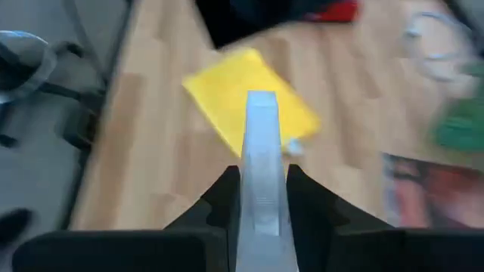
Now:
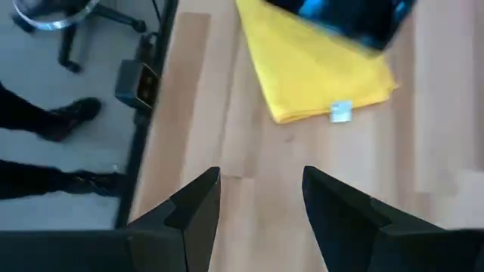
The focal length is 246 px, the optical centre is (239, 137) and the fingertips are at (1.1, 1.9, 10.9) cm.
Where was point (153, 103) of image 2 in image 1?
[95, 143]
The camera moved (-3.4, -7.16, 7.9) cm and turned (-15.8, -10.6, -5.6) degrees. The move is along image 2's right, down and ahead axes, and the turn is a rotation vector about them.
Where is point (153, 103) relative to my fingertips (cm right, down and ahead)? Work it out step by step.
In image 1: (95, 143)
Lens distortion: small
With the camera's turn undone = (95, 143) rotated by (15.8, 10.6, 5.6) degrees = (150, 65)
Parallax in y = 65 - 103 = -38 px
Pixels from centre = 65 - 137 = -72 px
Depth = (focal length * move down - pixels from centre * move ahead) / parallax = (246 * (-7.16) - (-72) * 7.9) / (-38) = (-1761.36 - (-568.8)) / (-38) = -1192.56 / (-38) = 31.4 cm
Right of the camera = (x - centre x) * depth / focal length = (153 - 239) * 31.4 / 246 = -11.0 cm
Down from the camera = (y - centre y) * depth / focal length = (103 - 137) * 31.4 / 246 = -4.3 cm
Offset = (right, down, depth) - fingertips = (-11.0, -4.3, 31.4) - (1.1, 1.9, 10.9) = (-12.1, -6.2, 20.5) cm
Would the fingertips close on that exact spot? no
